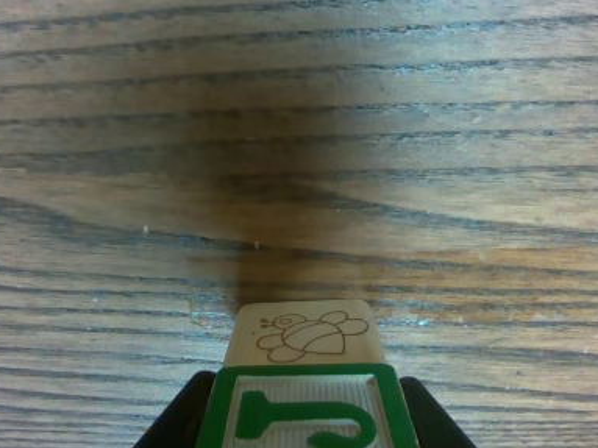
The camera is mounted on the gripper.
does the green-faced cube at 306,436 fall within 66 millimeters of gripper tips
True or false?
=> true
